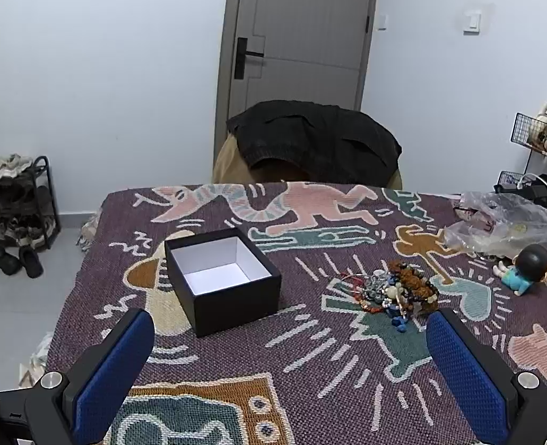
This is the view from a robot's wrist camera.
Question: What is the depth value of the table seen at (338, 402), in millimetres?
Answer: roughly 274 millimeters

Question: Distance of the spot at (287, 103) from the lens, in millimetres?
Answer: roughly 893 millimeters

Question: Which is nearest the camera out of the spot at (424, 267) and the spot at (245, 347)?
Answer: the spot at (245, 347)

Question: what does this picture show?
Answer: a robot gripper's view of a table with a patterned cloth, holding an open black box, a pile of beaded jewelry and a few other things.

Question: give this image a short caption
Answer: open black box and beads on a patterned tablecloth

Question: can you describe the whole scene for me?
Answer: a table covered with a purple cloth full of cartoonish designs has an open black box with a white inside, a heap of colorful beads, a clear plastic bag and a small figurine on it. behind it there's a chair with dark clothing draped over it, in front of a grey door and pale walls. a shoe rack stands off to the left, and two blue gripper pads poke in at the bottom.

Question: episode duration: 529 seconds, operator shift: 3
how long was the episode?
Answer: the episode lasted 529 seconds.

